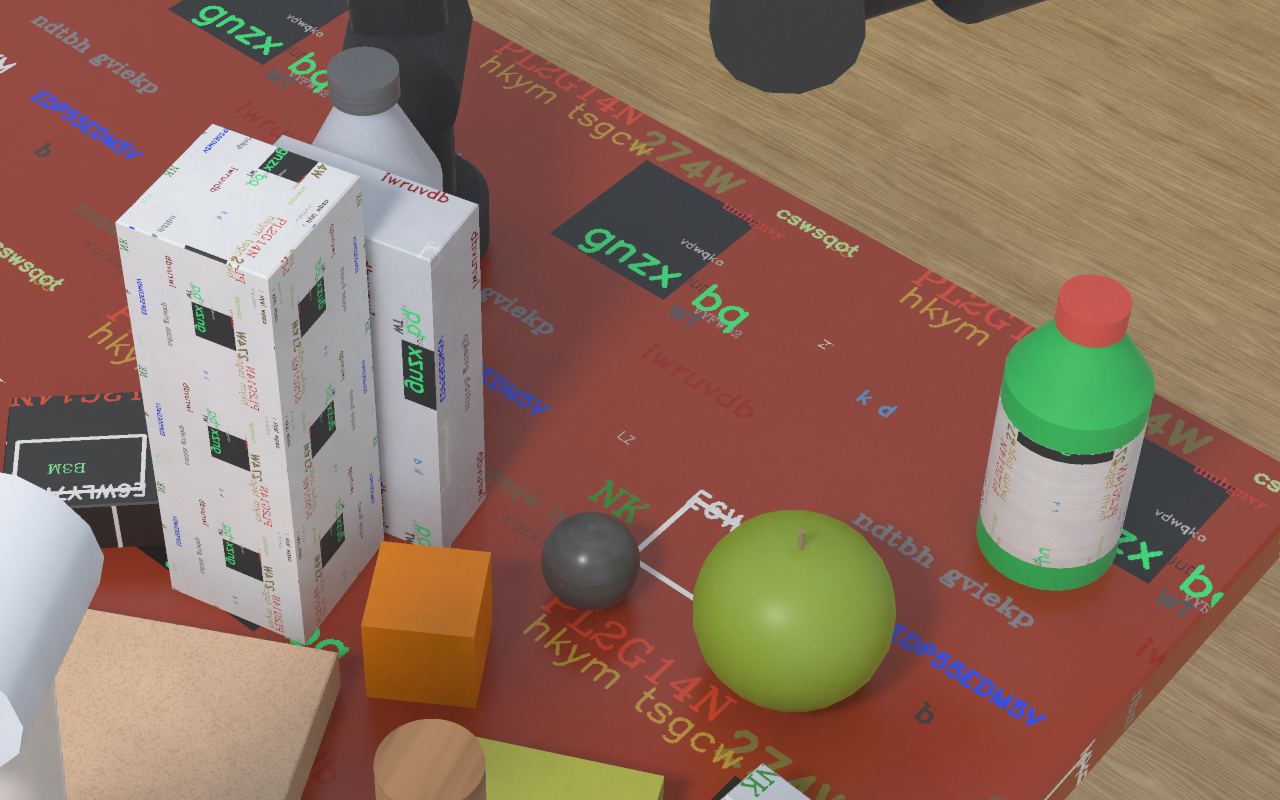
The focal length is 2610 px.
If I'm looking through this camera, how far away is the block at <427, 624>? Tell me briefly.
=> Estimated at 1063 millimetres.
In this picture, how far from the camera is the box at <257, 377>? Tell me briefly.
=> 1004 millimetres, roughly.
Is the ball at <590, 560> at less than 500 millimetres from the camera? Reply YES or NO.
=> NO
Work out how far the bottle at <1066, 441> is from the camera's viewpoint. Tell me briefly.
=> Approximately 1080 millimetres.
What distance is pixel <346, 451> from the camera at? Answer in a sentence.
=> Its depth is about 1082 millimetres.
